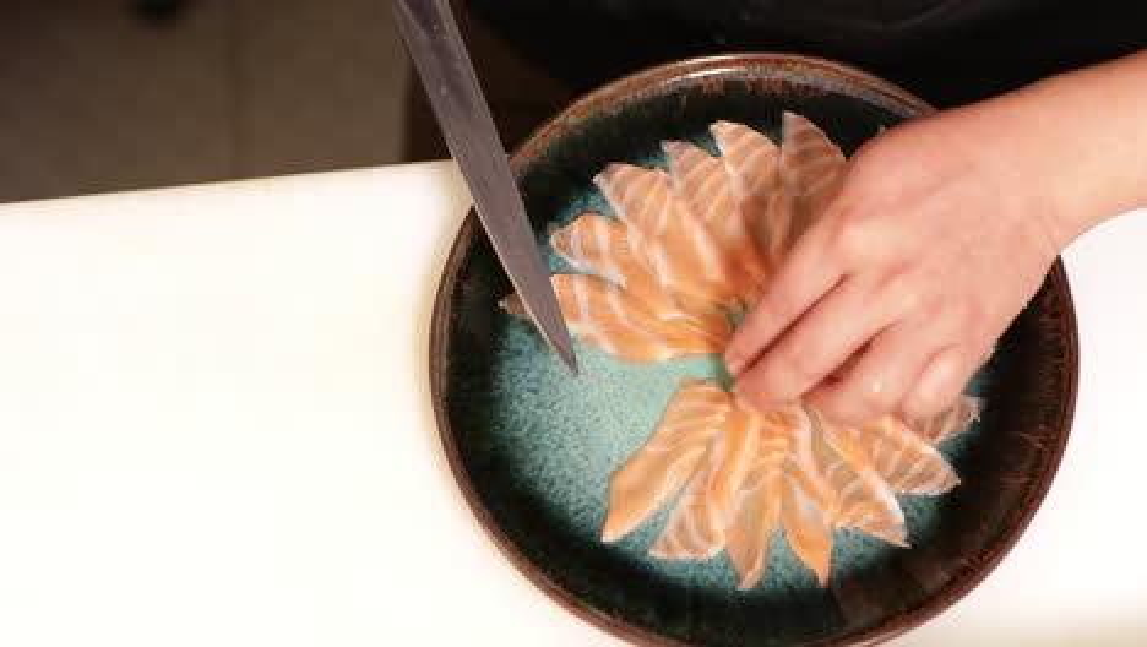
Operator: Check whether the distance from the camera to the salmon slice at (626, 322) is below 11 inches.
Robot: no
Operator: Report the point-to-point distance between the salmon slice at (626, 322) and the point at (873, 545). Reply in plain English.
Robot: approx 5.1 inches
Operator: The point at (873, 545) — depth? Reply in plain English.
Robot: The point at (873, 545) sits about 25.3 inches away.
Operator: depth of the point at (395, 469)
Reply in plain English.
Robot: Roughly 27.1 inches from the viewpoint.
Operator: Please report the distance between the lens and the point at (552, 234). Reply in plain English.
Robot: 26.5 inches.
Operator: how far is it the point at (13, 356) to the point at (395, 469)
Reply in plain English.
Robot: Looks like 6.7 inches.
Operator: Find out if the point at (13, 356) is farther than 20 inches from the camera
Robot: yes
